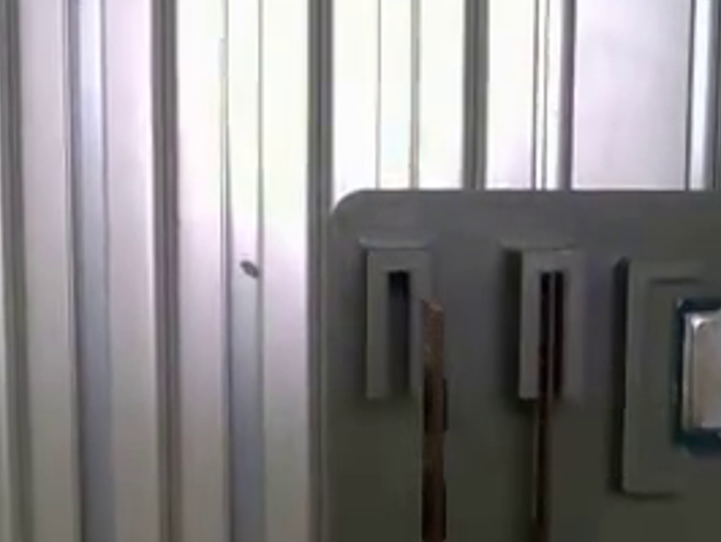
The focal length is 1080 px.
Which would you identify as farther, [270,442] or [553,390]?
[270,442]

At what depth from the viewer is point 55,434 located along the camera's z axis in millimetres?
278

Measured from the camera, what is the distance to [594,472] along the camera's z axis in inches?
10.80

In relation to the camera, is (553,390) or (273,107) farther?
(273,107)

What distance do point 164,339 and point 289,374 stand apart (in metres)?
0.034

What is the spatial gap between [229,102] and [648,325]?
4.70 inches

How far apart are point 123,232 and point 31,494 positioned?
7.3 cm

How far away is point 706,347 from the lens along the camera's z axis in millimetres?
263

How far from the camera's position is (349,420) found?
0.274 m

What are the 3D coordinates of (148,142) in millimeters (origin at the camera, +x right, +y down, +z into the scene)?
(-54, -32, 278)

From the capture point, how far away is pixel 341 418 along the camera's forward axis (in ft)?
0.899

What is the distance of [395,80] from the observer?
0.280m

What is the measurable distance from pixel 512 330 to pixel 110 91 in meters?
0.119

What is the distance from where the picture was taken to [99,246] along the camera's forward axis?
279mm

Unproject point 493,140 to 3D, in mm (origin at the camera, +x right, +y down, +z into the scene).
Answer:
(34, -33, 279)

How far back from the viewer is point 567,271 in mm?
252

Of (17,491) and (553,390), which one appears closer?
(553,390)

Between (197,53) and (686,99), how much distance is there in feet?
0.412

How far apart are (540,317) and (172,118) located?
0.106 meters

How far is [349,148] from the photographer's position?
27.9 centimetres

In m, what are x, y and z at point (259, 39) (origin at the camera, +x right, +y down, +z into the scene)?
(-0.026, -0.058, 0.279)
